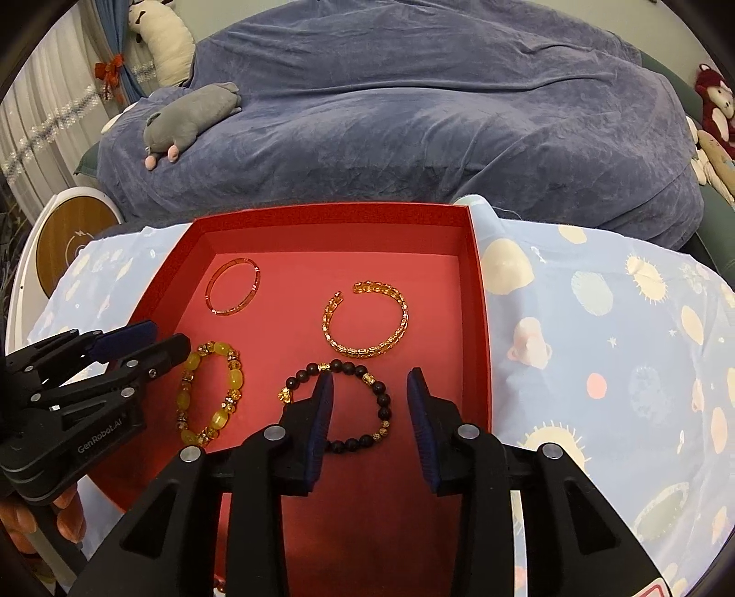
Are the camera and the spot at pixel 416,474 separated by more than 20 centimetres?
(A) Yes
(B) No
B
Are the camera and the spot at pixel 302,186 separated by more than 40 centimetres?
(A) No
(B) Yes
B
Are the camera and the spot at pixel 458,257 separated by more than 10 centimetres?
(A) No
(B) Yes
B
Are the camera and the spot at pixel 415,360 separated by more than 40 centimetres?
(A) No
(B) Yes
A
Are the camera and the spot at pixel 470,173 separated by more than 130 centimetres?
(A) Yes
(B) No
B
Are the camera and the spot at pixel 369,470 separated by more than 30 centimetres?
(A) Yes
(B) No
B
